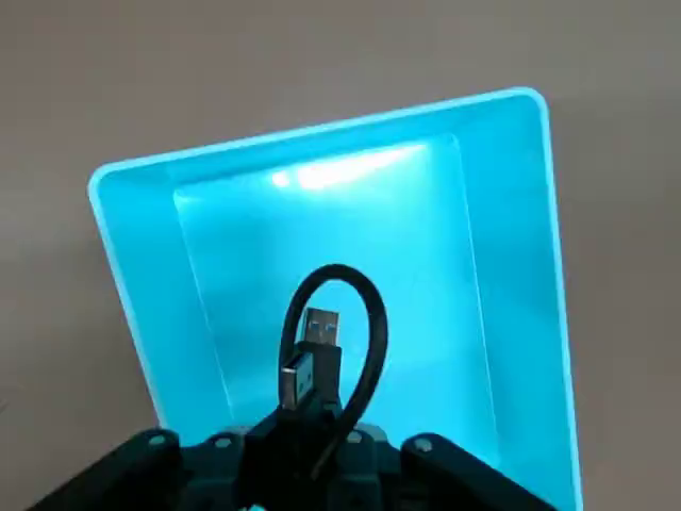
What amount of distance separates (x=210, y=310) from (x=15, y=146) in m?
0.174

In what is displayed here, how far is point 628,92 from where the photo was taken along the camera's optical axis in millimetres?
319

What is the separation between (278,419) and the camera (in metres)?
0.119

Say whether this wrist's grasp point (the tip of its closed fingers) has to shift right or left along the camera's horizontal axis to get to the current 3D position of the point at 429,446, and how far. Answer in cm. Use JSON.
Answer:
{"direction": "right", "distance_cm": 3.1}

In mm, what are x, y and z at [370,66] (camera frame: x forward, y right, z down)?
(297, 21, -138)

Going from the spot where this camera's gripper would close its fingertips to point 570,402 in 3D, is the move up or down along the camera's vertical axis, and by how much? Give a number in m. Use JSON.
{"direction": "down", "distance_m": 0.035}

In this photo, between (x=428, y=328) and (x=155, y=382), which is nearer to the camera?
(x=155, y=382)

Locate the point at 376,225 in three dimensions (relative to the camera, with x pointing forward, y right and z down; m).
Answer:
(0.318, 0.026, -0.025)

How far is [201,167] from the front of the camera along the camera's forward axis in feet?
0.797

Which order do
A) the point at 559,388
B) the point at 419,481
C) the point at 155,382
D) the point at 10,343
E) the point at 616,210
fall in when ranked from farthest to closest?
1. the point at 616,210
2. the point at 10,343
3. the point at 559,388
4. the point at 155,382
5. the point at 419,481

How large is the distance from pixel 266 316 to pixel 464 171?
190 millimetres

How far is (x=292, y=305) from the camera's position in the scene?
149 mm

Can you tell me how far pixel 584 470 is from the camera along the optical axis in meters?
0.376

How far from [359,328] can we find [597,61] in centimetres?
27.6

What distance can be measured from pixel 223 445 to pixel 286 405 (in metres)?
0.022

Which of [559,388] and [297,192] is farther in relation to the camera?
[297,192]

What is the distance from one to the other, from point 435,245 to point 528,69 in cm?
14.9

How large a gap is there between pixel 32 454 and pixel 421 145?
1.267 ft

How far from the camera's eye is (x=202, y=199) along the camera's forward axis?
0.302 m

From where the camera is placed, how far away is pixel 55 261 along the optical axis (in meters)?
0.298

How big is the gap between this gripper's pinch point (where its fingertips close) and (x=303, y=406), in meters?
0.029

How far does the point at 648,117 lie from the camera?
0.324 metres

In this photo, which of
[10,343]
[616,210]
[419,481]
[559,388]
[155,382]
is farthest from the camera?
[616,210]

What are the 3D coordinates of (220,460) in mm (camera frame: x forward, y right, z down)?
(100, -29, 49)

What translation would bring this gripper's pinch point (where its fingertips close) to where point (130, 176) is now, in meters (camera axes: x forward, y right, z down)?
(0.063, -0.104, -0.098)

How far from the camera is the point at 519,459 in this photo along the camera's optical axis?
32.9 cm

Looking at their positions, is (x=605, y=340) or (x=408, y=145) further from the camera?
(x=605, y=340)
